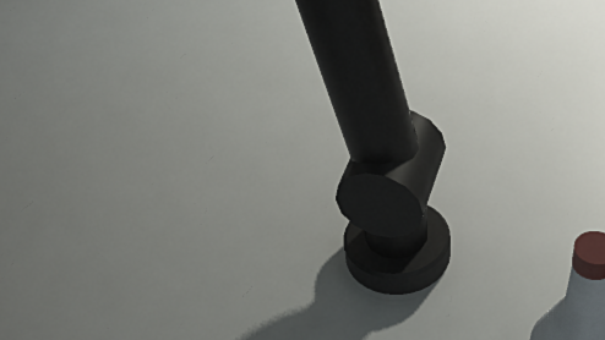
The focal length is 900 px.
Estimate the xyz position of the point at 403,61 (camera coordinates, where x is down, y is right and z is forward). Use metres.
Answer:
(-0.150, 0.140, 1.253)

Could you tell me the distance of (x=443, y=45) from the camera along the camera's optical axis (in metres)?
1.268

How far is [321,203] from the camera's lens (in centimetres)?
107.7

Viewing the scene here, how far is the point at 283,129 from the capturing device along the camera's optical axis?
1.181 metres

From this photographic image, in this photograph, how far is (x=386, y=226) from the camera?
2.954 ft

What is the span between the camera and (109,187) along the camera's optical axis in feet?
3.743

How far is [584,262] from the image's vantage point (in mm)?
590

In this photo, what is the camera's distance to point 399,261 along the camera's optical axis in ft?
3.126

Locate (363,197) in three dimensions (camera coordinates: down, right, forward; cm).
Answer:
(2.7, 5.9, 88.1)

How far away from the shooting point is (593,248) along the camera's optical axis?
1.954 ft

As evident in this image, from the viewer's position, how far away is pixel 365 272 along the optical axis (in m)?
0.953

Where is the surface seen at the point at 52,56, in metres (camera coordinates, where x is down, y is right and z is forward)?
(-0.162, -0.359, 1.354)
